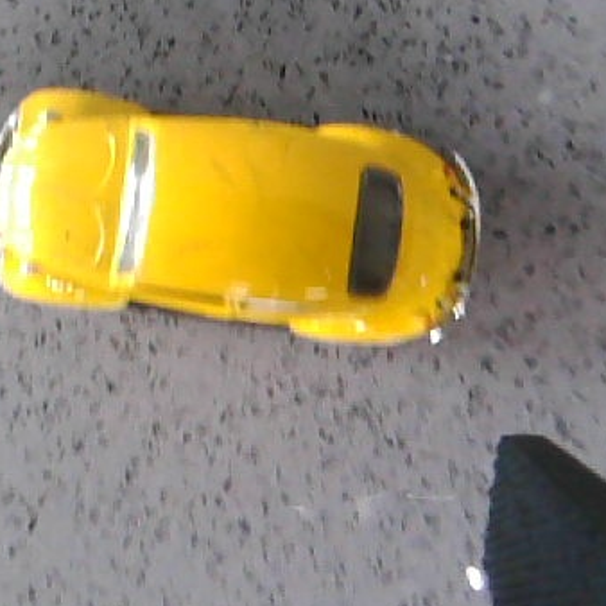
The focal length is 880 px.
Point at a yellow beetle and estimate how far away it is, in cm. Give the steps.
Location: (327, 230)
Opposite edges: (217, 316), (242, 118)
Apparent size = sqrt((242 - 217)^2 + (316 - 118)^2) = 200 px
True size ≈ 4.1 cm
Depth = focal length * true size / apparent size = 880 * 4.1 / 200 = 18.0 cm
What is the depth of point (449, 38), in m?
0.207
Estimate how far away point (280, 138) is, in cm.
17.6
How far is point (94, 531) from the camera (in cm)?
21.4
